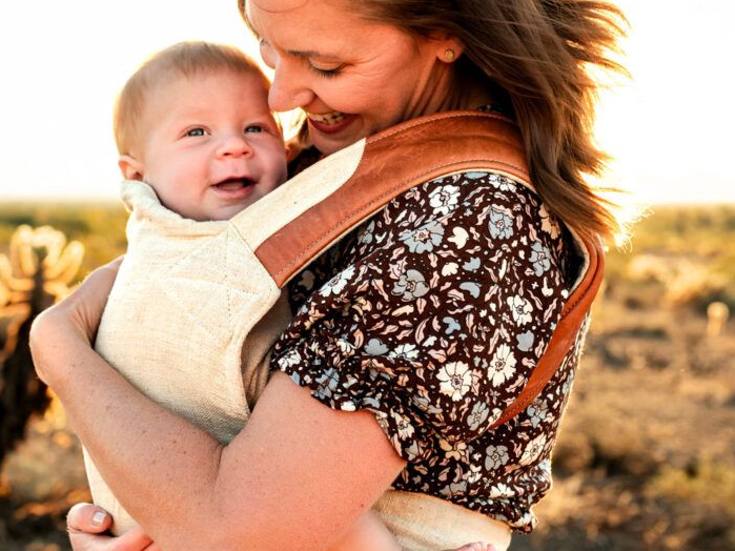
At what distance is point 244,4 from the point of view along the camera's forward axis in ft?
7.23

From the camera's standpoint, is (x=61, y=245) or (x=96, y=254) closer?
(x=61, y=245)

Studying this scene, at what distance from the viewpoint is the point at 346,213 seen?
5.36 feet

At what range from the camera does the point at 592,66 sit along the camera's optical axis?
184 centimetres

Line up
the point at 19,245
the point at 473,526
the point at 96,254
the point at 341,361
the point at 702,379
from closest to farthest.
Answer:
the point at 341,361 → the point at 473,526 → the point at 19,245 → the point at 702,379 → the point at 96,254

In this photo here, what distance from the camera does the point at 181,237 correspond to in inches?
72.5

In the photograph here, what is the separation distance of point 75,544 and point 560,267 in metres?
1.11

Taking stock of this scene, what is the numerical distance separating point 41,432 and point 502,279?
27.4 feet

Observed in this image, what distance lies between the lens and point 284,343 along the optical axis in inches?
62.1

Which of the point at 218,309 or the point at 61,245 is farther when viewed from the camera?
the point at 61,245

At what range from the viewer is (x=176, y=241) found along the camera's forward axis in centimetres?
183

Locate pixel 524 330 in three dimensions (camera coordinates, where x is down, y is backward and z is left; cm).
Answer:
(9, -158, -25)

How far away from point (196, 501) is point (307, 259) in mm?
431

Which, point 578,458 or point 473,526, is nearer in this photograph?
point 473,526

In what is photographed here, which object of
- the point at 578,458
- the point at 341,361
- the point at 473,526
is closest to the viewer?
the point at 341,361

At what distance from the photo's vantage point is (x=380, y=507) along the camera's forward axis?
5.84 feet

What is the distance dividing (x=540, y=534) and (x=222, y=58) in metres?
6.23

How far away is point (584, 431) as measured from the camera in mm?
9285

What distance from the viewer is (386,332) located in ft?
4.98

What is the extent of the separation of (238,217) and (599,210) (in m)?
0.64

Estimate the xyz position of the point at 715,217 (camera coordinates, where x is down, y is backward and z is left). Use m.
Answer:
(-3.85, -64.52, -22.86)

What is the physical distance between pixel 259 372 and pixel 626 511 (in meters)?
6.93

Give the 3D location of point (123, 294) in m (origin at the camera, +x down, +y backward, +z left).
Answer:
(0.04, -1.85, 0.47)
